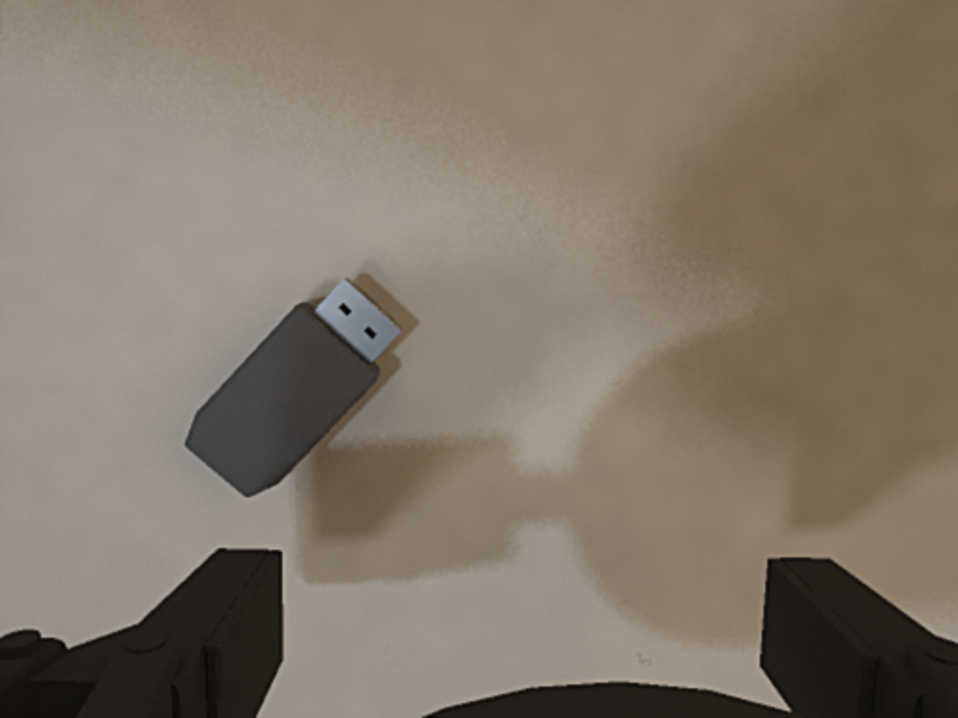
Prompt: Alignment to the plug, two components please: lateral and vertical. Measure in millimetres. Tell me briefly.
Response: About 41 mm to the left and 36 mm up.

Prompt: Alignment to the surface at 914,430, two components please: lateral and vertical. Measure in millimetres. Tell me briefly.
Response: About 82 mm to the right and 24 mm up.

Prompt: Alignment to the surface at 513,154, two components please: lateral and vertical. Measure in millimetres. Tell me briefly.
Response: About 1 mm to the left and 79 mm up.

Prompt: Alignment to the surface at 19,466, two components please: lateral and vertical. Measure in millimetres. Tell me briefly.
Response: About 97 mm to the left and 19 mm up.

